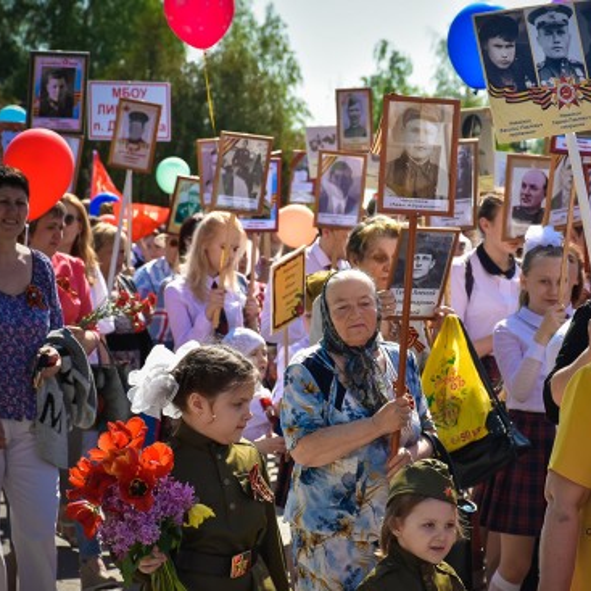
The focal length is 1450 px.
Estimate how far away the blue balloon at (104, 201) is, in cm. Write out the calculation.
Edges: (90, 214), (115, 194)
True size ≈ 34.3 cm
Size in the image = √((115 − 90)² + (214 − 194)²) = 32 px
Depth = focal length × true size / size in the image = 1450 × 34.3 / 32 = 1554.2 cm
